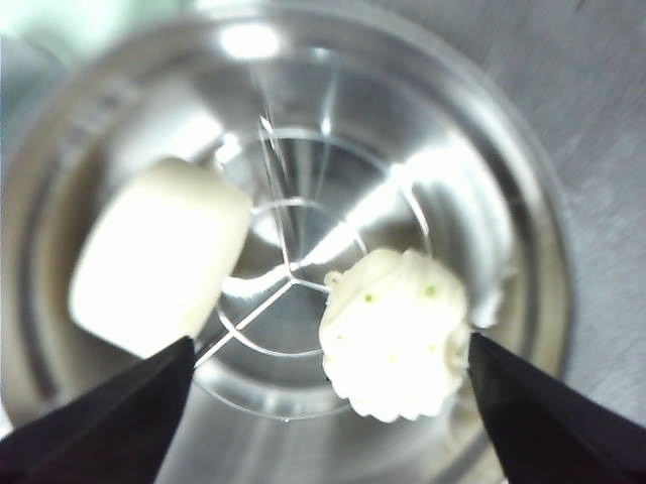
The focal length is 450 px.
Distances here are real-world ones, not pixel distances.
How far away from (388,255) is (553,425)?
0.073 m

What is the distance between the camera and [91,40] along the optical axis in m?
0.150

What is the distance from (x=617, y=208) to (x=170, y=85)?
0.233 meters

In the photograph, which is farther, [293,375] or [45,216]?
[293,375]

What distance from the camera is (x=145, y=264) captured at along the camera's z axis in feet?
0.410

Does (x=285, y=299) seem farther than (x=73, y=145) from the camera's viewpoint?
Yes

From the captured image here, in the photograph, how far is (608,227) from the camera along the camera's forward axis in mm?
249

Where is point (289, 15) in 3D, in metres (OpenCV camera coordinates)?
(-0.012, -0.066, 0.133)

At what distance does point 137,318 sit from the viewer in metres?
0.130

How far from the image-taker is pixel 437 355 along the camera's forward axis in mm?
135

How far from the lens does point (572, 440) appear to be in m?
0.077

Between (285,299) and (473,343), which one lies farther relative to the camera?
(285,299)

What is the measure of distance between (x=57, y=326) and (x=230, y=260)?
0.168ft

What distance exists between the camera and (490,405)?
4.23 inches

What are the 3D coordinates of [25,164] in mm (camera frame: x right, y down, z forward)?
(-75, -19, 112)

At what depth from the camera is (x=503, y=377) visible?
0.100 m

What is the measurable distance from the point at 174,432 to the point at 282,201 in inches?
4.90
